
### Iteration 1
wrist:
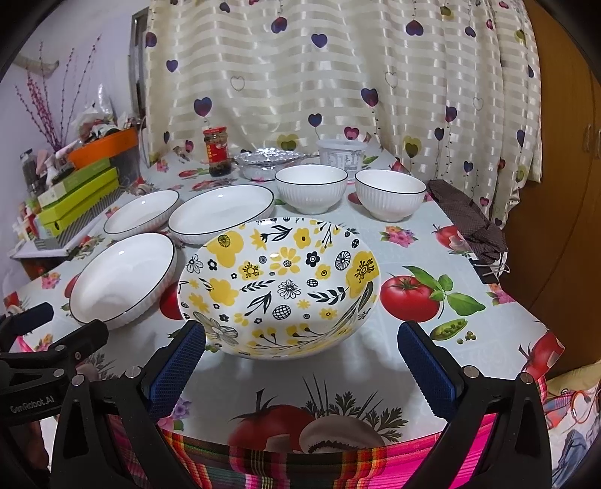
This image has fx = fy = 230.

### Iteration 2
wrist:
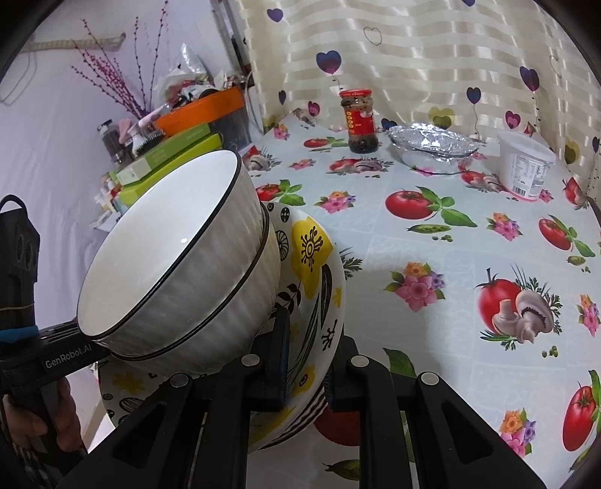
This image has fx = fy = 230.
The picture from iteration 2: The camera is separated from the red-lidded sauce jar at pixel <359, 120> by 0.39 m.
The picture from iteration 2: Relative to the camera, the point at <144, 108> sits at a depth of 0.60 m.
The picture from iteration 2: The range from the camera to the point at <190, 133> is 0.47 m.
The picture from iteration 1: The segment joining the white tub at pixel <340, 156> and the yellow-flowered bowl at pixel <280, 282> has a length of 0.33 m.
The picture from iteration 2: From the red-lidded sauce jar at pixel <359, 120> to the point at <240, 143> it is 0.45 m.
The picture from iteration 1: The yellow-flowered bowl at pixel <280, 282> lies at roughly 0.24 m from the camera.
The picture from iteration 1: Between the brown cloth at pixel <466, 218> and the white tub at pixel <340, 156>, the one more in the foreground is the white tub.
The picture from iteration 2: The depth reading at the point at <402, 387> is 0.06 m.
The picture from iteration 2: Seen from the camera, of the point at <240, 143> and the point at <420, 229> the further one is the point at <240, 143>.
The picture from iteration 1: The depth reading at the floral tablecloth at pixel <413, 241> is 0.31 m.
